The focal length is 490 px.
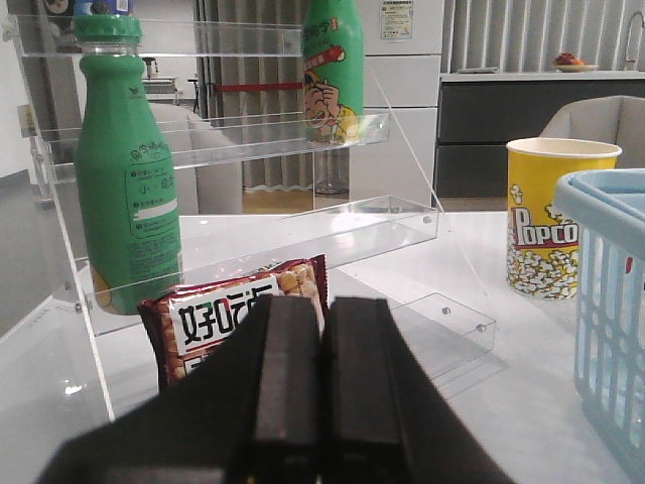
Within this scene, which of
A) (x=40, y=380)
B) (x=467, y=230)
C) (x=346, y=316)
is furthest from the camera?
(x=467, y=230)

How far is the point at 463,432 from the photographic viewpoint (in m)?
0.074

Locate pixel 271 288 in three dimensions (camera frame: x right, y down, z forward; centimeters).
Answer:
(-3.8, 5.1, 36.1)

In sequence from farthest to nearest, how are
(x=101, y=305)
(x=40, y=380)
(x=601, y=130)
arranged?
1. (x=601, y=130)
2. (x=40, y=380)
3. (x=101, y=305)

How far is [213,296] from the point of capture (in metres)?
0.337

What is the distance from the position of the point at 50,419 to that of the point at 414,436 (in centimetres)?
42.7

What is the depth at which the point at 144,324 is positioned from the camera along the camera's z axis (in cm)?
32.4

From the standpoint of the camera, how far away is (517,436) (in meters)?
0.377

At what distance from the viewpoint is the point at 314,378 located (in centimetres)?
8.6

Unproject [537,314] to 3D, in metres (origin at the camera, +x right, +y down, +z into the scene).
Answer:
(0.241, 0.106, 0.560)

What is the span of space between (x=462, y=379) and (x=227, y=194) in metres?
1.367

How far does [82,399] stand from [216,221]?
523 millimetres

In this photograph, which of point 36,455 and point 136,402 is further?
point 136,402

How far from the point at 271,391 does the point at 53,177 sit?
1.133 feet

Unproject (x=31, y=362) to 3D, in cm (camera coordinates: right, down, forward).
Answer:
(-28.3, 13.9, 48.4)

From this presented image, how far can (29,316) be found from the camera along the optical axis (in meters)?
0.573

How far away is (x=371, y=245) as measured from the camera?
475 millimetres

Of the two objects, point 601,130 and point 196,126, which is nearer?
point 196,126

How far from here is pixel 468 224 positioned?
872 mm

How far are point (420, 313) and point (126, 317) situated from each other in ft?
1.085

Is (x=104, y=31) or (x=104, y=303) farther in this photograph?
(x=104, y=303)

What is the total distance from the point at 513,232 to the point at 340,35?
31.1 centimetres

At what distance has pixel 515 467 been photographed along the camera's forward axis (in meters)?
0.348
